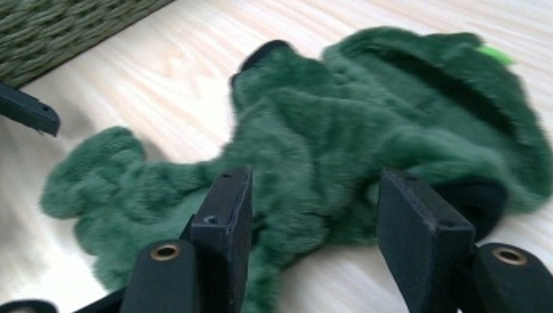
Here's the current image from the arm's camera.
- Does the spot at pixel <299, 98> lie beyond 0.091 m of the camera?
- yes
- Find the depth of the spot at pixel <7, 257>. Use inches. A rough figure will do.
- 8 in
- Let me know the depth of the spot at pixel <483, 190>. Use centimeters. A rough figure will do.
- 13 cm
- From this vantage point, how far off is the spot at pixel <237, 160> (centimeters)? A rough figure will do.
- 17 cm
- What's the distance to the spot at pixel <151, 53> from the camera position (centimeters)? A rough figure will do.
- 30 cm
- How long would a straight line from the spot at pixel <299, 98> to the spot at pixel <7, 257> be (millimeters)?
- 194 mm
